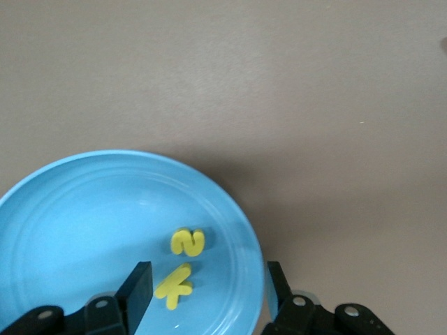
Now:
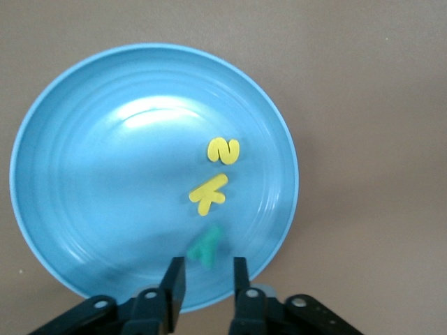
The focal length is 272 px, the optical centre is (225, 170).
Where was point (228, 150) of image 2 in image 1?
[193, 242]
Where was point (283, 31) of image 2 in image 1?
[248, 116]
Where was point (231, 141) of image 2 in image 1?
[195, 233]
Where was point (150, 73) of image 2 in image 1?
[108, 171]
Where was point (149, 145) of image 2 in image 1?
[110, 239]
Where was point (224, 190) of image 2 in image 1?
[191, 281]
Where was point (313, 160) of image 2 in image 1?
[287, 244]
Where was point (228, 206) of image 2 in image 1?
[195, 297]
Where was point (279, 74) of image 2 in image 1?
[245, 159]
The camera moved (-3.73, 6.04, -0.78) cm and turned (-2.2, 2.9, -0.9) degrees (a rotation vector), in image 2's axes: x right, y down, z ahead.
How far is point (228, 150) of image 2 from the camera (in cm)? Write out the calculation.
Same point in image 1: (193, 242)
Lens distortion: small
Without the rotation = (193, 242) rotated by (2.2, -2.9, 0.9) degrees = (178, 231)
Parallax in y = 231 - 150 = 81 px
Pixels from centre = 231 - 170 = 61 px
Depth = (focal length * move down - pixels from centre * move ahead) / parallax = (272 * 6.04 - 61 * (-0.78)) / 81 = (1642.88 - (-47.58)) / 81 = 1690.46 / 81 = 20.9 cm
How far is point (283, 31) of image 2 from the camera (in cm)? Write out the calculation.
Same point in image 1: (248, 116)
Lens distortion: small
Without the rotation = (248, 116) rotated by (2.2, -2.9, 0.9) degrees = (235, 106)
Parallax in y = 106 - 31 = 75 px
Pixels from centre = 106 - 170 = -64 px
Depth = (focal length * move down - pixels from centre * move ahead) / parallax = (272 * 6.04 - (-64) * (-0.78)) / 75 = (1642.88 - 49.92) / 75 = 1592.96 / 75 = 21.2 cm
